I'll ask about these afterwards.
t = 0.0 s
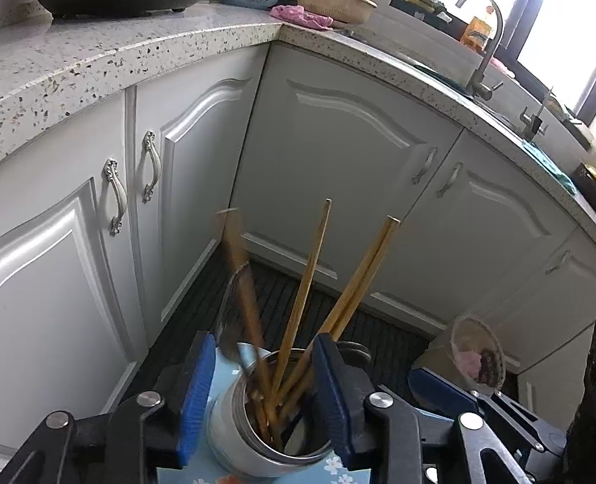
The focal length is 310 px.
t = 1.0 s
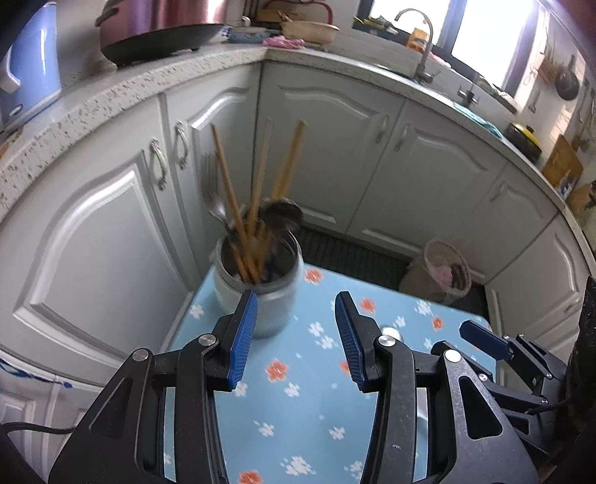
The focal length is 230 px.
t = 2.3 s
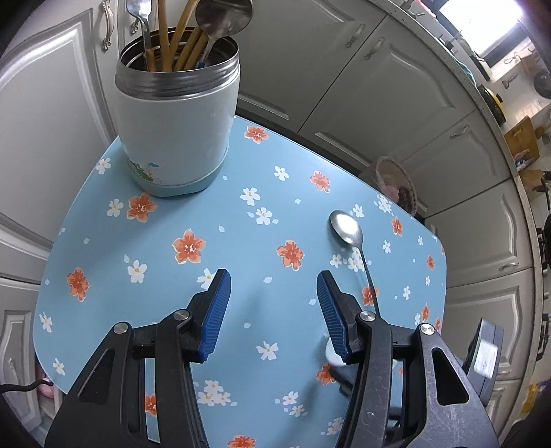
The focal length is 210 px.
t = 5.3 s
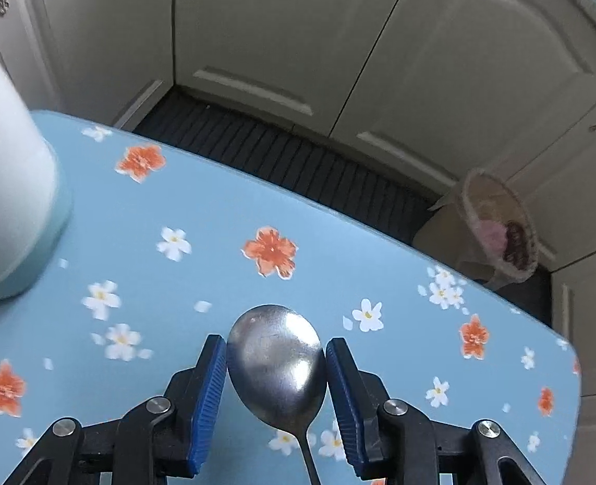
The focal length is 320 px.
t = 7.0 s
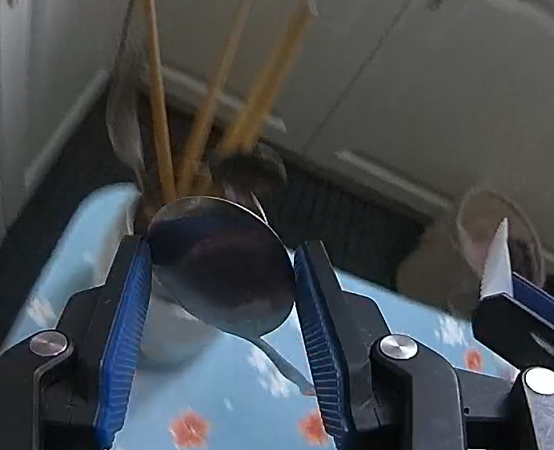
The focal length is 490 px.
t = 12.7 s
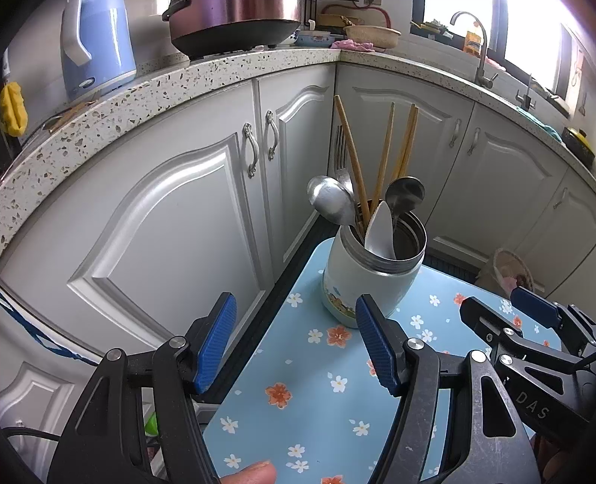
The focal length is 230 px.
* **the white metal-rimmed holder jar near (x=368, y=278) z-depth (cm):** 20
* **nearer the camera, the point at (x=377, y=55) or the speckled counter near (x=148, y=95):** speckled counter near (x=148, y=95)
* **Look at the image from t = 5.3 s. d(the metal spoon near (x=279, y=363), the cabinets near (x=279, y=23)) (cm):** 68
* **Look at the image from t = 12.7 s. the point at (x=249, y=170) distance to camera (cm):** 41
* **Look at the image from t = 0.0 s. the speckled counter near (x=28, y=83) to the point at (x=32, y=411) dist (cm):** 37
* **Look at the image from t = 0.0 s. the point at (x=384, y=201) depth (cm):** 77
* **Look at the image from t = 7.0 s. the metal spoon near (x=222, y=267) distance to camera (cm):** 12
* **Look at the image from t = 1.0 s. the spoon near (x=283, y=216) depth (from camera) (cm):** 22
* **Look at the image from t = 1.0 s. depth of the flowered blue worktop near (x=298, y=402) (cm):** 24
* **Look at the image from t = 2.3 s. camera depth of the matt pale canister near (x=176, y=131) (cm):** 11
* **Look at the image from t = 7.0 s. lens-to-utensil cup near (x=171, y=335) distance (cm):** 28
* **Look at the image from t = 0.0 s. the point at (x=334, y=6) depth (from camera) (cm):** 69
